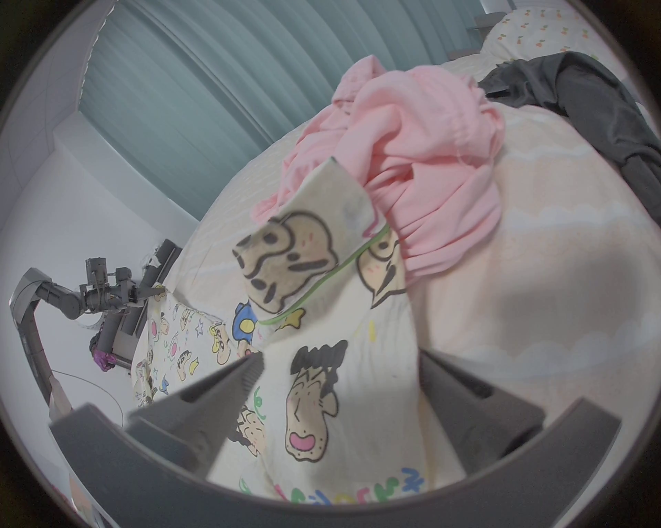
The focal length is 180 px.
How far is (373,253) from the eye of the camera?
0.270ft

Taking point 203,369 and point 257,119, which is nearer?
point 203,369

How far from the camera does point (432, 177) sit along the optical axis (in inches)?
2.86

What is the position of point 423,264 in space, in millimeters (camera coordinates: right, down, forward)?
(43, 0, 76)

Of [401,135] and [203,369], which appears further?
[203,369]

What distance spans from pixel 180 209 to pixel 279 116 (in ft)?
5.940

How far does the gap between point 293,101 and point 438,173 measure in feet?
4.346

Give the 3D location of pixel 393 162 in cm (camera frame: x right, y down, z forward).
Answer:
(3.3, -5.3, 8.1)

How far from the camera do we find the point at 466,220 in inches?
2.71

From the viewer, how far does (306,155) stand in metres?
0.150

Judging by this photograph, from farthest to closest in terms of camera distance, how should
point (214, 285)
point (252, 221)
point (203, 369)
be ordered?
point (252, 221), point (214, 285), point (203, 369)

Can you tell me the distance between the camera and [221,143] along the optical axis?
3.718 ft

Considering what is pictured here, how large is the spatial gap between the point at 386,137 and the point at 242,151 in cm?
158.6

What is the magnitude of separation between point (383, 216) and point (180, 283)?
0.594 m

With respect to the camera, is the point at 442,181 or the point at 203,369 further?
the point at 203,369

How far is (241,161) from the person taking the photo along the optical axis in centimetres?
128.4

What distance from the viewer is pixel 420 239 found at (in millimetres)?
75

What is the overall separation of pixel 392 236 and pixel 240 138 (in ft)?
5.170

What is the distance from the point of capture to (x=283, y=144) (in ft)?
2.254

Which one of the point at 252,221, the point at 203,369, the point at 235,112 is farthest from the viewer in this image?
the point at 235,112

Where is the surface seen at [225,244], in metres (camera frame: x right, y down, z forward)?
(-0.215, -0.040, 0.334)

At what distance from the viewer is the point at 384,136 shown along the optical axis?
8.0 cm

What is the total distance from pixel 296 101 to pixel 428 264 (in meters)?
1.347
